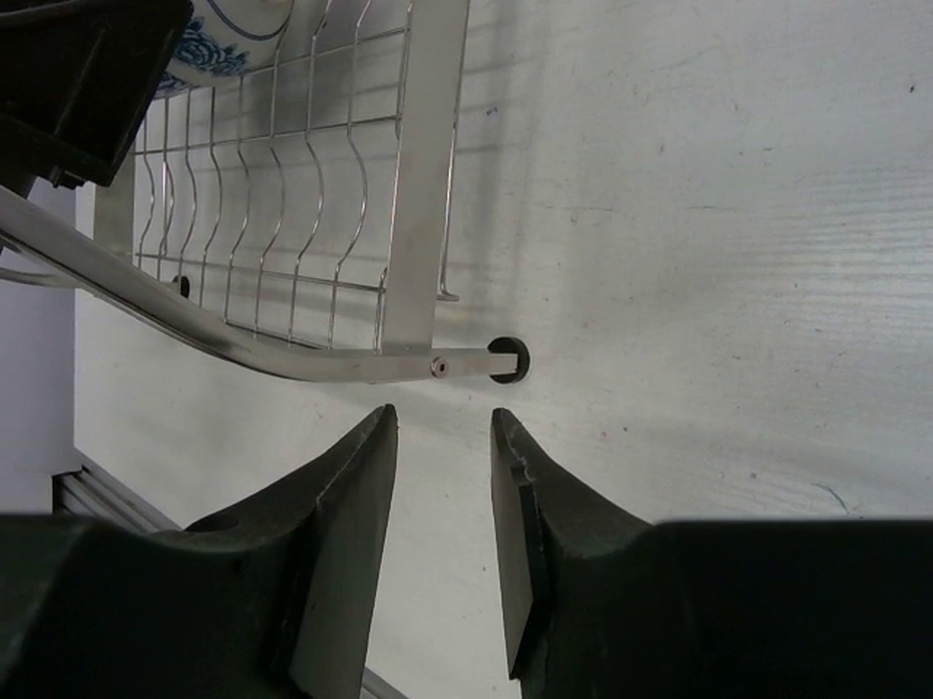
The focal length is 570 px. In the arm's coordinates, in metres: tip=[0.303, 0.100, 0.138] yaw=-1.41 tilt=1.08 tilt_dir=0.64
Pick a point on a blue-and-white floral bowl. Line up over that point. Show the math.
Blue-and-white floral bowl: pixel (231, 37)
Spot straight below the gripper: (642, 402)
Offset right in the picture ≈ -0.200 m
Offset up in the picture ≈ 0.195 m
Picture right, in the arm's axes = (cos(yaw), sin(yaw)) = (cos(-1.41), sin(-1.41)) = (0.160, -0.987)
Picture up, in the arm's axes = (-sin(yaw), cos(yaw)) = (0.987, 0.160)
Move = offset right × picture right + offset up × picture up = -0.200 × (0.160, -0.987) + 0.195 × (0.987, 0.160) = (0.160, 0.229) m
New position = tip + move = (0.303, 0.100) + (0.160, 0.229) = (0.463, 0.329) m
Distance to move = √(0.160² + 0.229²) = 0.279 m
Lined up to begin with (within 0.02 m)? 0.279 ≥ 0.02, so no
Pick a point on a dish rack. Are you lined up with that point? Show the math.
Dish rack: pixel (273, 219)
Spot straight below the gripper: (642, 402)
Offset right in the picture ≈ -0.288 m
Offset up in the picture ≈ 0.124 m
Picture right, in the arm's axes = (cos(yaw), sin(yaw)) = (cos(-1.41), sin(-1.41)) = (0.160, -0.987)
Picture up, in the arm's axes = (-sin(yaw), cos(yaw)) = (0.987, 0.160)
Move = offset right × picture right + offset up × picture up = -0.288 × (0.160, -0.987) + 0.124 × (0.987, 0.160) = (0.076, 0.304) m
New position = tip + move = (0.303, 0.100) + (0.076, 0.304) = (0.379, 0.404) m
Distance to move = √(0.076² + 0.304²) = 0.313 m
Lined up (within 0.02 m)? 0.313 ≥ 0.02, so no
